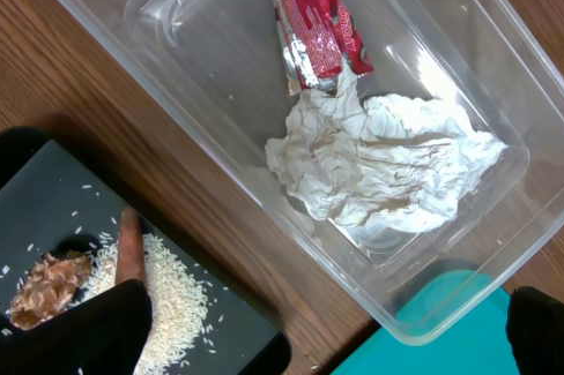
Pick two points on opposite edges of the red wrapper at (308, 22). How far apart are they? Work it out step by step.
Physical span ≈ 5.4 cm
Edge pixels: (279, 28), (351, 15)
Span in pixels = √((351 - 279)² + (28 - 15)²) = 73 px
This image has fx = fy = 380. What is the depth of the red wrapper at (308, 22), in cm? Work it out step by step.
Depth = focal length · physical span / span in pixels = 380 · 5.4 / 73 = 28.1 cm
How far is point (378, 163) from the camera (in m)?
0.292
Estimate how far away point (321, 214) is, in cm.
28.4
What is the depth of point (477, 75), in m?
0.323
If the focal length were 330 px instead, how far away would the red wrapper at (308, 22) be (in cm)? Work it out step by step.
Depth = focal length · physical span / span in pixels = 330 · 5.4 / 73 = 24.4 cm
